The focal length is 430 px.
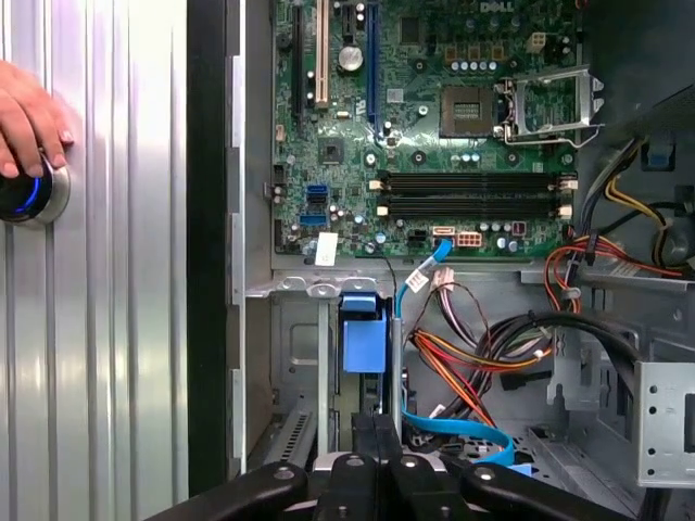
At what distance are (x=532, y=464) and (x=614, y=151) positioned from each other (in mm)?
257

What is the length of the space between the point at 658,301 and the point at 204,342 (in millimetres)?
248

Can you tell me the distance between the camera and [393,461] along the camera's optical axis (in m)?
0.116

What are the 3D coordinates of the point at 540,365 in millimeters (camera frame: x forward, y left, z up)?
(359, -162, -83)

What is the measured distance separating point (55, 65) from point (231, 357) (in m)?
0.357

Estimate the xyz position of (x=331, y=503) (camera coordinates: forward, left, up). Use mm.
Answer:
(89, 3, -50)

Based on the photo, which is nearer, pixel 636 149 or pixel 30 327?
pixel 636 149

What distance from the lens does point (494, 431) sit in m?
0.232

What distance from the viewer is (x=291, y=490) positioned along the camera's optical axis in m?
0.100

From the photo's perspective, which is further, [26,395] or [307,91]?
[26,395]

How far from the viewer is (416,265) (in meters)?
0.364

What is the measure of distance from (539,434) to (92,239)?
1.403ft

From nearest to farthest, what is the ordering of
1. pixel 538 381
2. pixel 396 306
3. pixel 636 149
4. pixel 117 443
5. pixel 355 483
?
pixel 355 483, pixel 396 306, pixel 636 149, pixel 538 381, pixel 117 443

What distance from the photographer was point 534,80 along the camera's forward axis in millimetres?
341

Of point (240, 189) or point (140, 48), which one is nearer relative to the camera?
point (240, 189)

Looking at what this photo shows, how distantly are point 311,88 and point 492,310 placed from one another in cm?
23.8

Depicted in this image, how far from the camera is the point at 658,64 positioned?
0.256 metres

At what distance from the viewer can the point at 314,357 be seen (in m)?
0.376

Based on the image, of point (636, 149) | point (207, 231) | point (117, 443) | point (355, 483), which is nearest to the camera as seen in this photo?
point (355, 483)

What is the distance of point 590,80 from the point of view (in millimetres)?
317

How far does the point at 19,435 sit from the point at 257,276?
0.290 metres

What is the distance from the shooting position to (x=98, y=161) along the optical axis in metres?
0.388

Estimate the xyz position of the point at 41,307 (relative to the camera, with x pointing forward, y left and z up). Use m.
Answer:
(0.393, 0.283, -0.039)
